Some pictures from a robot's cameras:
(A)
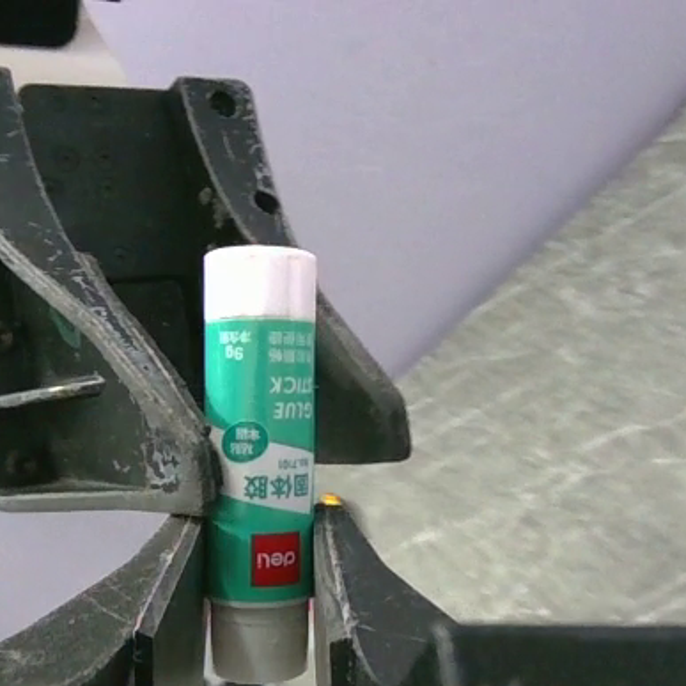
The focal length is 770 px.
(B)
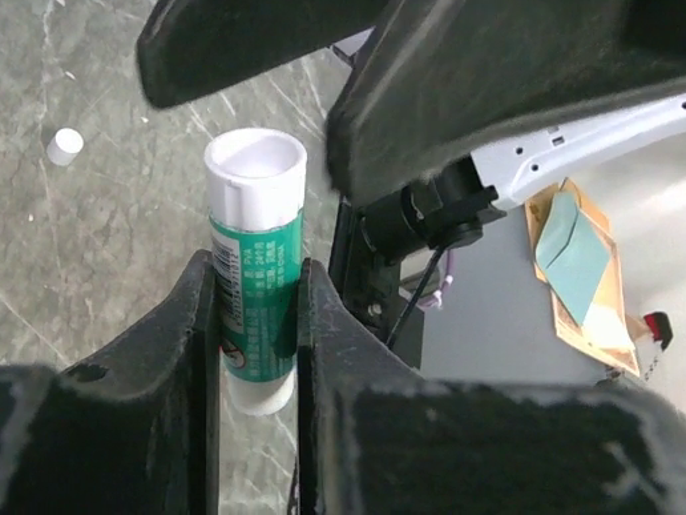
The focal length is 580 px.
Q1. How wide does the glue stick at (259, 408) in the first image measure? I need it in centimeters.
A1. 1.6 cm

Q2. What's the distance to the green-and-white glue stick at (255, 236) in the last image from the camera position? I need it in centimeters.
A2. 10.9 cm

